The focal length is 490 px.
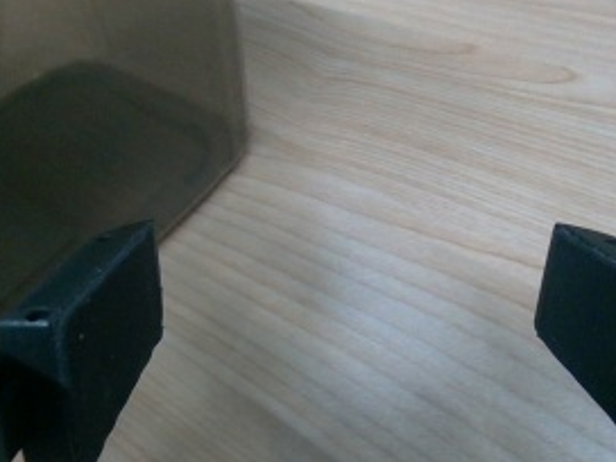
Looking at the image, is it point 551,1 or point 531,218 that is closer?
point 531,218

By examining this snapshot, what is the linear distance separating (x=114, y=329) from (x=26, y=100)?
4.8cm

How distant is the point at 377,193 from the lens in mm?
167

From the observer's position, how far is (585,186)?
0.530 feet

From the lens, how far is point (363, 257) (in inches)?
5.99

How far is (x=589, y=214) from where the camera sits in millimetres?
155

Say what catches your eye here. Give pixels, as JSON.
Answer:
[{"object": "box wall", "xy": [35, 93]}]

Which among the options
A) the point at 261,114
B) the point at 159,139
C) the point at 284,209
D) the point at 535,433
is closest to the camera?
the point at 535,433

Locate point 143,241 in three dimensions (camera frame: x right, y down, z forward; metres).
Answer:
(-0.029, 0.002, 0.086)

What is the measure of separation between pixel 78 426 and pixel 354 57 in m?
0.190

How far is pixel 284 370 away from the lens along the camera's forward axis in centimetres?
13.2

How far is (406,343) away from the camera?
0.440 ft

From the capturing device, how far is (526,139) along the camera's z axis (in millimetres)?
177

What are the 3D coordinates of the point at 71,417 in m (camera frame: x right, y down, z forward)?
(-0.031, 0.025, 0.064)

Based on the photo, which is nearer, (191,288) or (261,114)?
(191,288)

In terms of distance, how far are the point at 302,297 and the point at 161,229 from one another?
5.1 cm

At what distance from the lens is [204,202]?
0.171 meters

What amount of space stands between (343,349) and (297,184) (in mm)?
63
